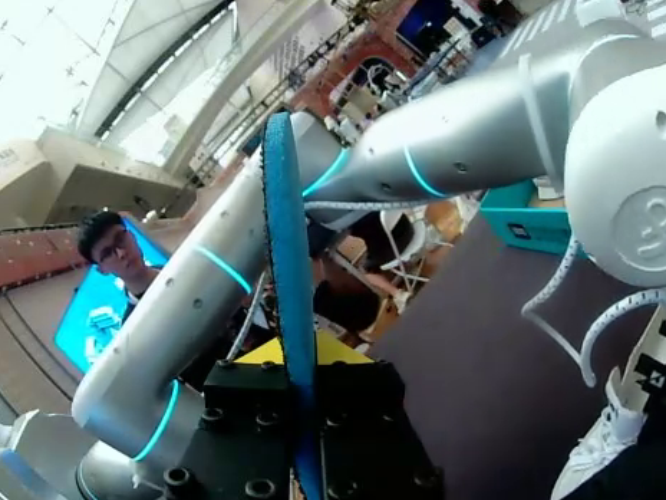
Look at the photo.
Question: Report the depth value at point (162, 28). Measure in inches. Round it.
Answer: I'd say 190 inches.

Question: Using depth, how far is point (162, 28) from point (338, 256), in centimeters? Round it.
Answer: Just about 694 centimeters.

